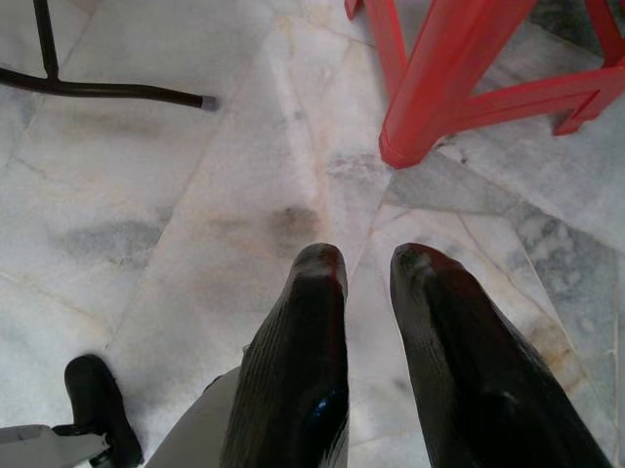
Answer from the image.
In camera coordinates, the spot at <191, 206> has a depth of 69 centimetres.
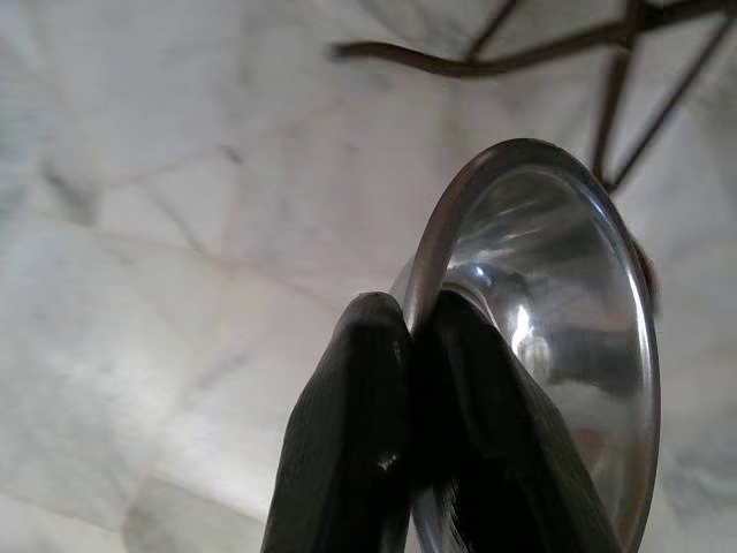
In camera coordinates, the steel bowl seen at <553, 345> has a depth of 17 centimetres.
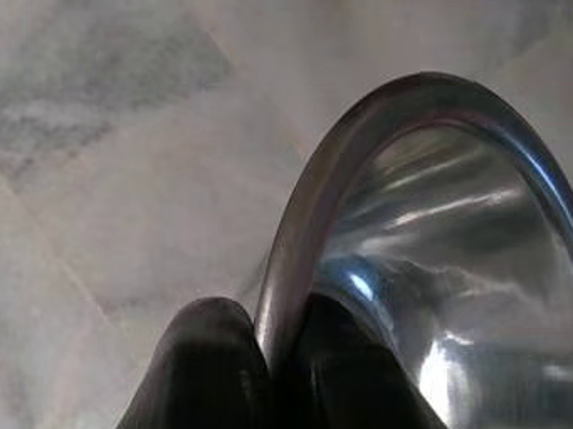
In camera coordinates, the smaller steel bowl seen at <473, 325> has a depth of 17 centimetres.
